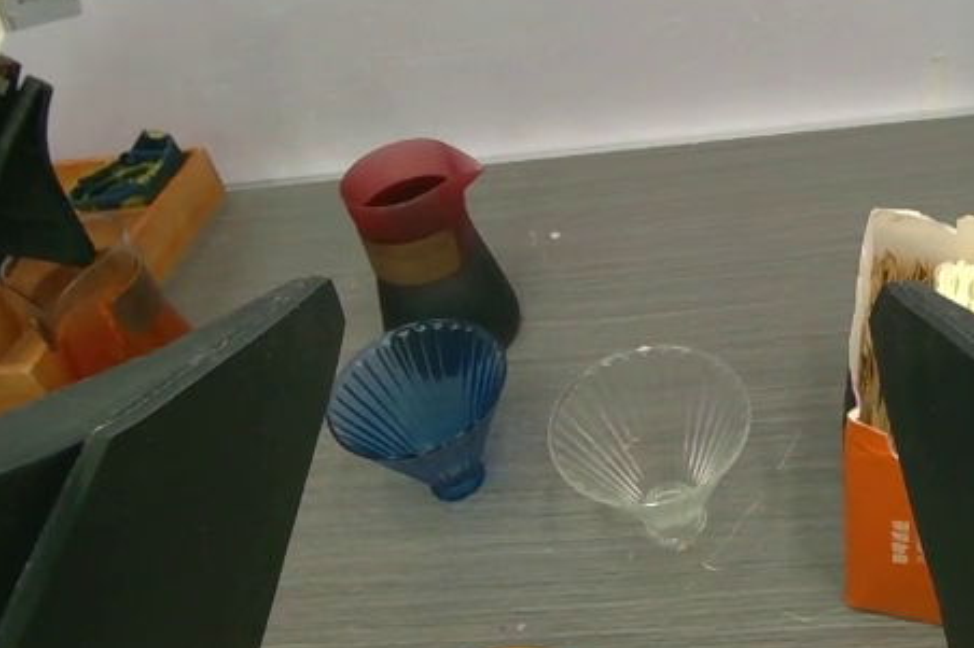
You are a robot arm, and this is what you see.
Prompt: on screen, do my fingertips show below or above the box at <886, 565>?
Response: The fingertips appear above the box at <886, 565> in the image.

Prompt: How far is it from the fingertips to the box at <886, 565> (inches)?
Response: I'd put it at 12.0 inches.

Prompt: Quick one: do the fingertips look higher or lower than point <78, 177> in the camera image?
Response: In the camera image, the fingertips appear lower than point <78, 177>.

